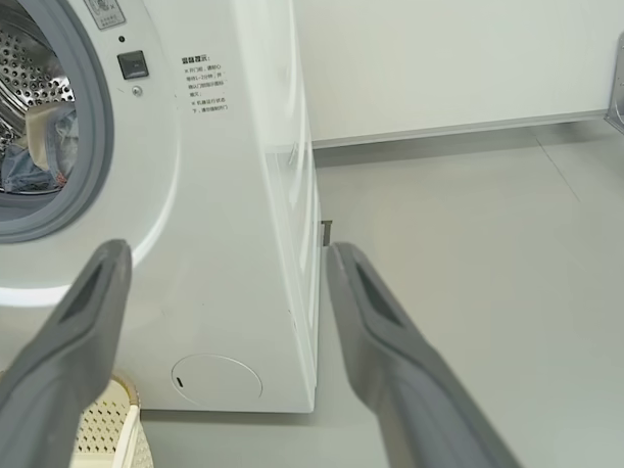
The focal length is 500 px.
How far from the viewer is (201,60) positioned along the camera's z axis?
1.104 ft

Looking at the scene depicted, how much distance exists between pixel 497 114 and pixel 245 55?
0.754 meters

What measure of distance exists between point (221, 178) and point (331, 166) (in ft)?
2.307

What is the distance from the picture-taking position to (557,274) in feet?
2.526

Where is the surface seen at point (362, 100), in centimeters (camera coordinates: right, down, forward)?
(8.7, -24.5, 94.9)

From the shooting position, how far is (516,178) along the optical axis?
0.976 m

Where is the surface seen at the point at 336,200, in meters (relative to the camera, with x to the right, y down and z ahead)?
(0.041, -0.063, 0.974)

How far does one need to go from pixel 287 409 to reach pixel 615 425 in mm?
332

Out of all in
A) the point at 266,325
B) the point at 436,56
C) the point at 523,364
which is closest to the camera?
the point at 266,325

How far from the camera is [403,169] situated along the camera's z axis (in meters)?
1.042

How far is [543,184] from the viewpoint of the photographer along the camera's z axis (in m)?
0.951

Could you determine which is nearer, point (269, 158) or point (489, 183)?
point (269, 158)

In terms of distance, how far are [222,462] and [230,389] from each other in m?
0.085

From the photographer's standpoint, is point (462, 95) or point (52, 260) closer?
point (52, 260)

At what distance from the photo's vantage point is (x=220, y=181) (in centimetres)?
39.5

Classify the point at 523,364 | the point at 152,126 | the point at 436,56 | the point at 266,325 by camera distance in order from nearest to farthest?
the point at 152,126 < the point at 266,325 < the point at 523,364 < the point at 436,56

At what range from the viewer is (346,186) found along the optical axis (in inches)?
39.90

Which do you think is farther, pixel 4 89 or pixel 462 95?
pixel 462 95

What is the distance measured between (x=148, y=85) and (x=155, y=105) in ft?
0.055

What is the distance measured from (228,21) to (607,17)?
0.811m

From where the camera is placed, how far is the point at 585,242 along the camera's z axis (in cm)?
81.8

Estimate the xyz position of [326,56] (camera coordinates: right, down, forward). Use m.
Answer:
(0.023, -0.313, 0.897)

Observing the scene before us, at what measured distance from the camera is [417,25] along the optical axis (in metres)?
0.879
